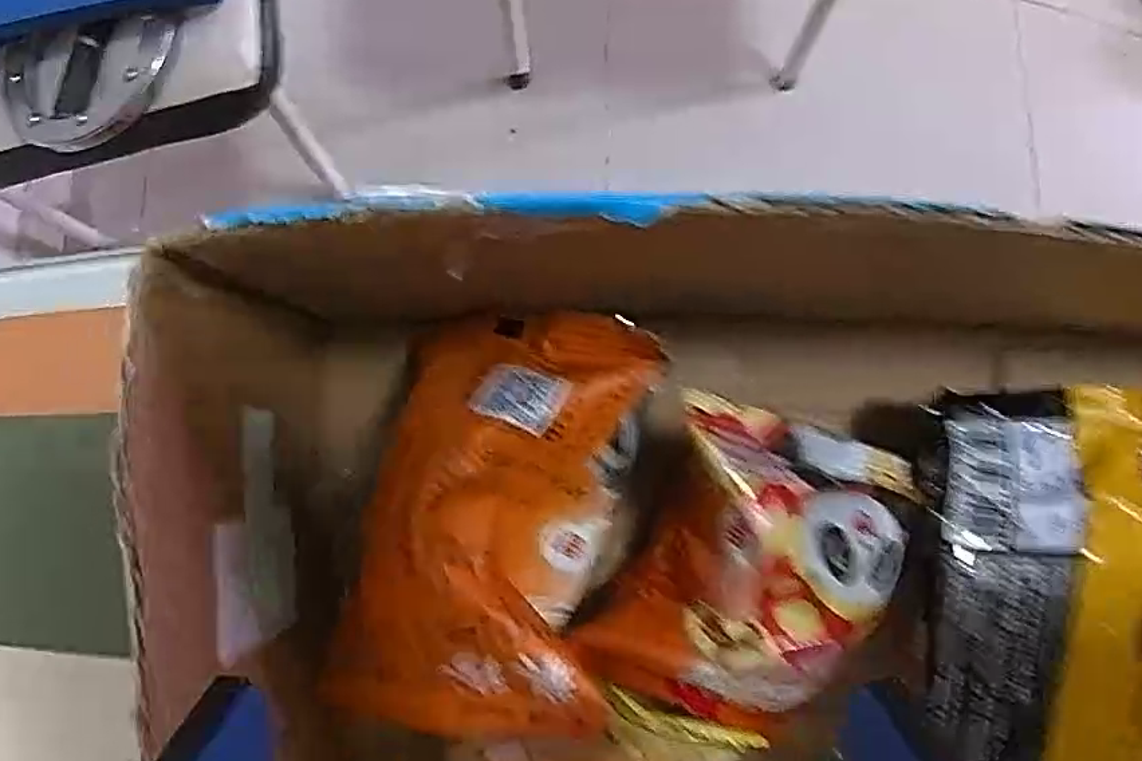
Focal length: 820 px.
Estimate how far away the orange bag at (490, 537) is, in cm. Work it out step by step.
True span ~ 9.5 cm
Endpoints: (457, 741), (526, 318)
Span in pixels = sqrt((526 - 457)**2 + (741 - 318)**2) = 429 px
Depth = focal length * true span / span in pixels = 820 * 9.5 / 429 = 18.2 cm
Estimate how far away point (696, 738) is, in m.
0.196
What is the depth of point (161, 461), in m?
0.126
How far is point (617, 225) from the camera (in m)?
0.116
